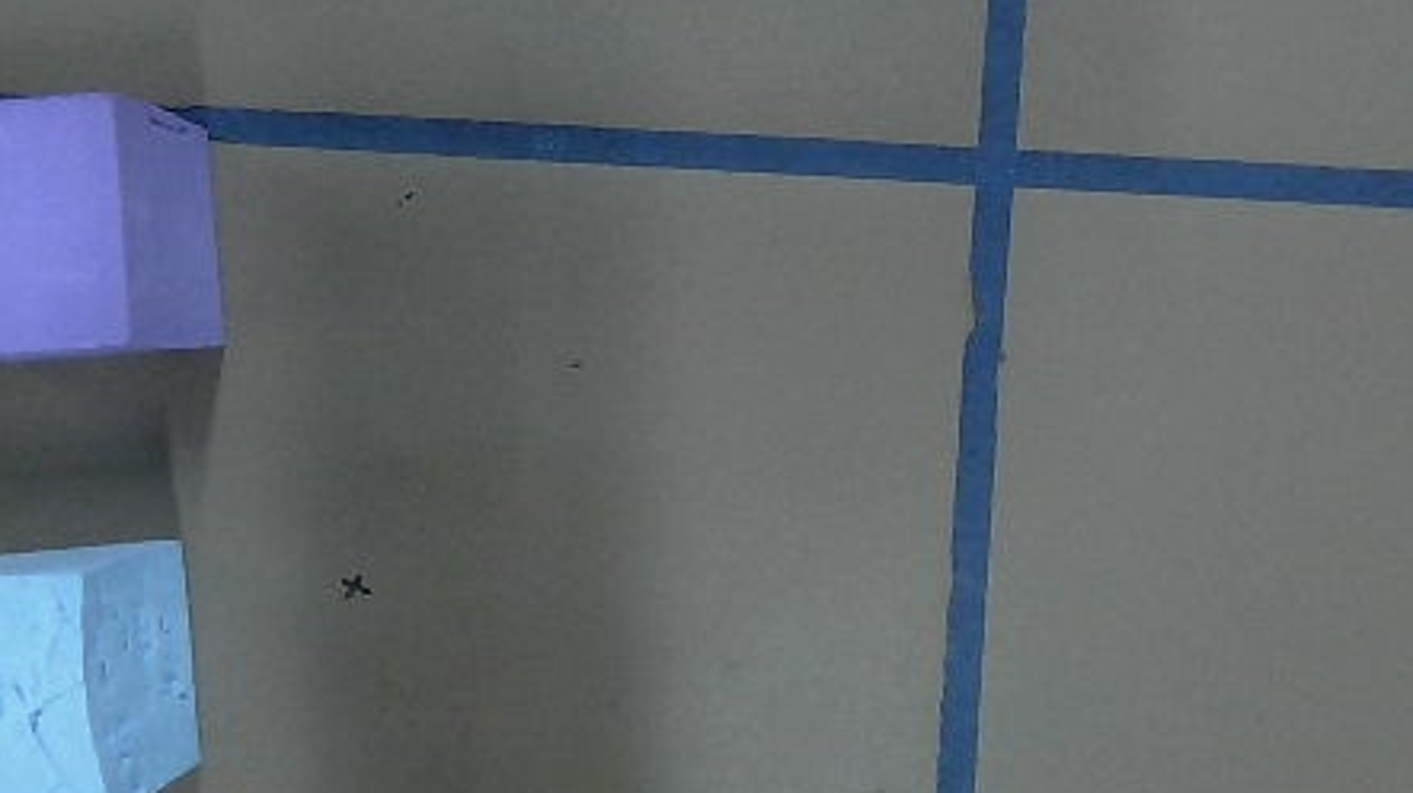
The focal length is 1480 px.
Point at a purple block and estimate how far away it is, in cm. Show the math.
Pixel: (43, 222)
Endpoints: (36, 100), (54, 352)
Apparent size = √((54 - 36)² + (352 - 100)²) = 253 px
Real size ≈ 5.9 cm
Depth = focal length × real size / apparent size = 1480 × 5.9 / 253 = 34.5 cm
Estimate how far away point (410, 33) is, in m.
0.400
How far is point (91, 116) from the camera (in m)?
0.344
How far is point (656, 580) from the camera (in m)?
0.398
